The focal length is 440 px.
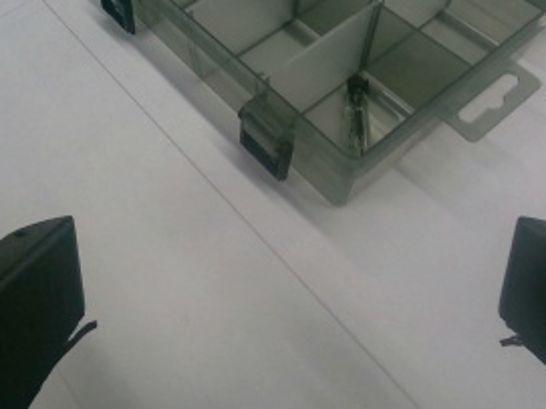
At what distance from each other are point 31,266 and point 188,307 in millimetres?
103

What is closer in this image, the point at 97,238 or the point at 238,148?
the point at 97,238

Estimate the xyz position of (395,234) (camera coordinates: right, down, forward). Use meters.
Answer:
(0.050, 0.013, 0.183)

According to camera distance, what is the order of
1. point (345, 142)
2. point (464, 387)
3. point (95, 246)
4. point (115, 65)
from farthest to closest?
1. point (115, 65)
2. point (345, 142)
3. point (95, 246)
4. point (464, 387)

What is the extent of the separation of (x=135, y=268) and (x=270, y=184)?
0.221 feet

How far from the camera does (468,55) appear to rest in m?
0.224

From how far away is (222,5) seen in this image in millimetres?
190

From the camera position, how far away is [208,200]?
18.9 centimetres

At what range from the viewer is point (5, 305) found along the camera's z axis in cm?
6.3

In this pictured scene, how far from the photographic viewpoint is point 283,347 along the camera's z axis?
0.535 ft

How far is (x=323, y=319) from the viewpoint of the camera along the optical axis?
6.61 inches

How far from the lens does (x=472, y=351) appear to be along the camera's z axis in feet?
0.538

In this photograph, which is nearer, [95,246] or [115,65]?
[95,246]

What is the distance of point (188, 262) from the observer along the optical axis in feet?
0.580

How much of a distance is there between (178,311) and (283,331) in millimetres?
41

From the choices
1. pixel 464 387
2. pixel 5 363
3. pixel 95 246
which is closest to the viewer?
pixel 5 363

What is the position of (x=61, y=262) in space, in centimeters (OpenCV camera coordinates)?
(-4.0, 1.1, 8.0)

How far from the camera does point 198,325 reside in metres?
0.166

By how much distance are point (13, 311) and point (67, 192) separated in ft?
0.448

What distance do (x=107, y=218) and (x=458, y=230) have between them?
0.484 ft

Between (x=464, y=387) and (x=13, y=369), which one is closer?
(x=13, y=369)

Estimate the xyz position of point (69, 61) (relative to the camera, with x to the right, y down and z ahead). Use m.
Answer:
(-0.106, -0.075, 0.223)
